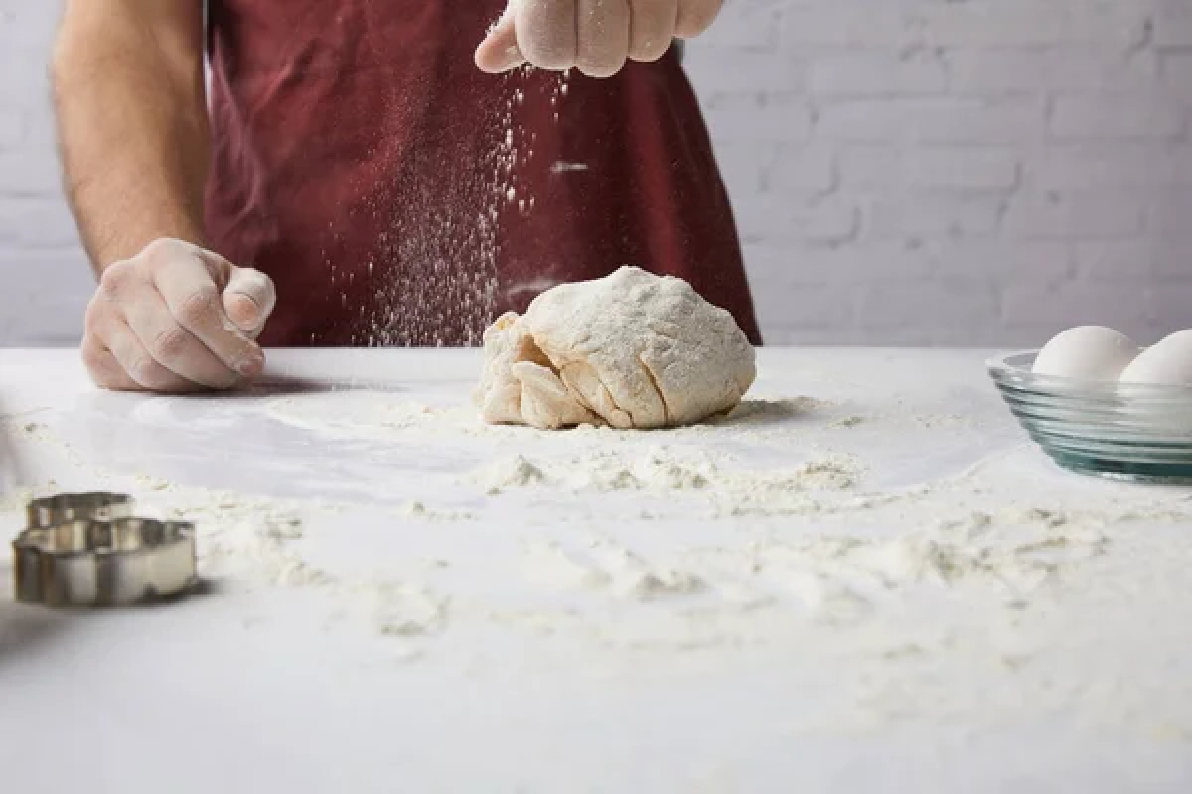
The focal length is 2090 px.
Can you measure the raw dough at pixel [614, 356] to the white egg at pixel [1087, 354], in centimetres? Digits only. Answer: 26.4
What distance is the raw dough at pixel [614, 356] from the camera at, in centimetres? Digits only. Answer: 117.0
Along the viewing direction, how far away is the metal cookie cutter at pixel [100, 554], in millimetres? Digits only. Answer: 818
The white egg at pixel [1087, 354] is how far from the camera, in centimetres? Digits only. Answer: 105.6
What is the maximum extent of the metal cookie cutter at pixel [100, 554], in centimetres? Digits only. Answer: 7.1
